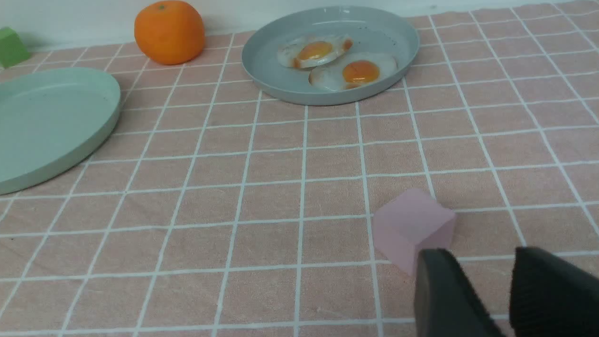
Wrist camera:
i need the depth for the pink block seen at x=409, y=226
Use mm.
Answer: Approximately 267 millimeters
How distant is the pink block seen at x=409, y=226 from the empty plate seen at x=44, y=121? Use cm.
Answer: Approximately 40 centimeters
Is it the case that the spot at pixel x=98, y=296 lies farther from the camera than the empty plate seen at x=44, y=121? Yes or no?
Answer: No
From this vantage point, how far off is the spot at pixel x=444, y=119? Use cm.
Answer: Approximately 40 centimeters
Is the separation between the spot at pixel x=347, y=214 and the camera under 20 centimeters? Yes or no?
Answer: No
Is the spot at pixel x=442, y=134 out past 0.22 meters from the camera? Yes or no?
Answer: Yes
